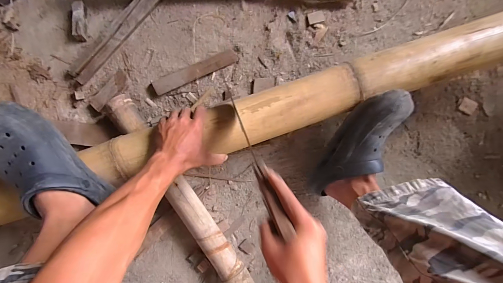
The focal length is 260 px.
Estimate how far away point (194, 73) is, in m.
0.615
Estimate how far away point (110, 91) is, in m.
0.595
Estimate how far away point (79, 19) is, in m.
0.587
